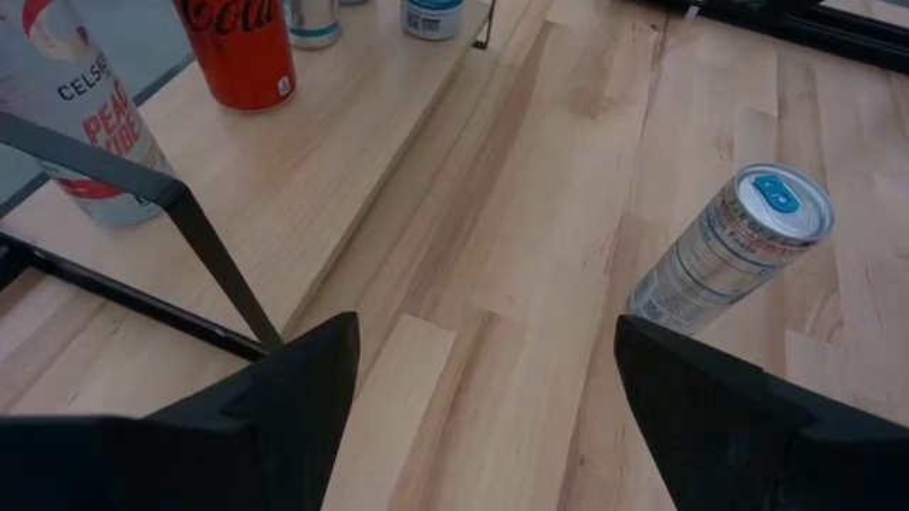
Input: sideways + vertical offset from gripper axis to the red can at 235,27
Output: It's 15.5 cm left and 9.6 cm up in the gripper's frame.
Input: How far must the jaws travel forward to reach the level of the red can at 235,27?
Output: I'd say 23.1 cm.
